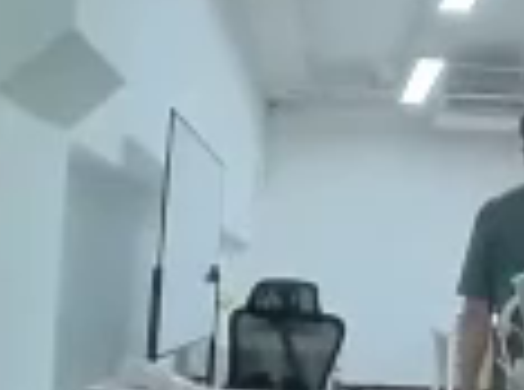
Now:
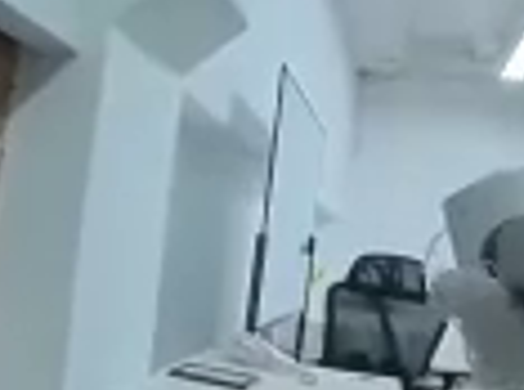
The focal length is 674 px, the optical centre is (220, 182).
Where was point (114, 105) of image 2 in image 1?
[1, 161]
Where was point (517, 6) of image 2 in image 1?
[410, 35]
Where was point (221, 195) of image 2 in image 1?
[119, 232]
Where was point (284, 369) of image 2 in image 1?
out of view
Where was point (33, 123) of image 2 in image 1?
out of view
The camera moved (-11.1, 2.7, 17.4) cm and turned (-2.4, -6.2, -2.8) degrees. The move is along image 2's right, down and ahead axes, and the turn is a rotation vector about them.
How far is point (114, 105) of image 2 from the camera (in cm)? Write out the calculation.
In image 1: (1, 161)
Lens distortion: too large to triangulate
Estimated depth ≈ 127.6 cm
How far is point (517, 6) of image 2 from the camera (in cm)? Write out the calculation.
In image 1: (410, 35)
Lens distortion: too large to triangulate
Estimated depth ≈ 467.4 cm
